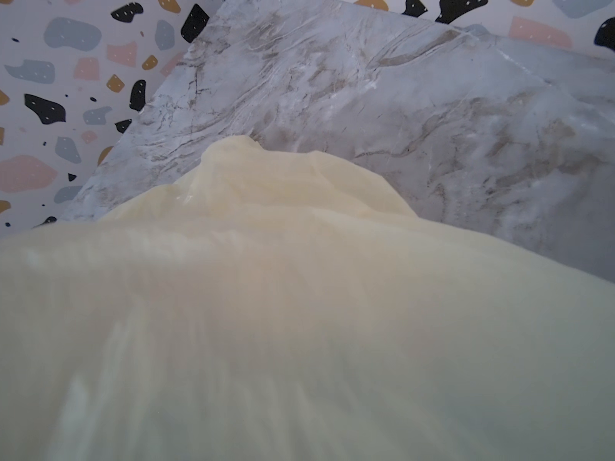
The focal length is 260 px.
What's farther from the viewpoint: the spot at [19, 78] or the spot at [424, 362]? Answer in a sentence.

Seen from the camera, of the spot at [19, 78] and the spot at [424, 362] the further one is the spot at [19, 78].

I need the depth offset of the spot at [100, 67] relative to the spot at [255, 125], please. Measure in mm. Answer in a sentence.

Taking the spot at [255, 125] as the reference, the spot at [100, 67] is farther away by 76 mm.

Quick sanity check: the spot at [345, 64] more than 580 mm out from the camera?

no

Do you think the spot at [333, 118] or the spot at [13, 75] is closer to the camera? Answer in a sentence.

Weighing the spot at [333, 118] against the spot at [13, 75] for camera distance, the nearer is the spot at [333, 118].

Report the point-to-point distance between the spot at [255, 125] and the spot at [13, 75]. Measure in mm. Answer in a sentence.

The straight-line distance between the spot at [255, 125] and the spot at [13, 75] is 308 mm.

